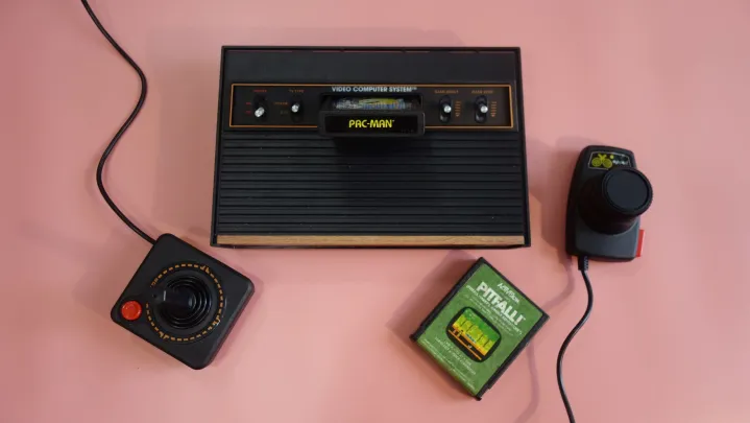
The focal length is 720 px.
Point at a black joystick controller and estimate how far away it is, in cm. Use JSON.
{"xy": [183, 301], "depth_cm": 61.5}
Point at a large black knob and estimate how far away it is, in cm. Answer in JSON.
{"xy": [614, 200], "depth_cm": 60.4}
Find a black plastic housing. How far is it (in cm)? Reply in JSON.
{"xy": [370, 165], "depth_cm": 62.6}
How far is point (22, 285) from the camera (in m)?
0.65
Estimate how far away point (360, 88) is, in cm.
62.5
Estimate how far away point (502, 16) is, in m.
0.70
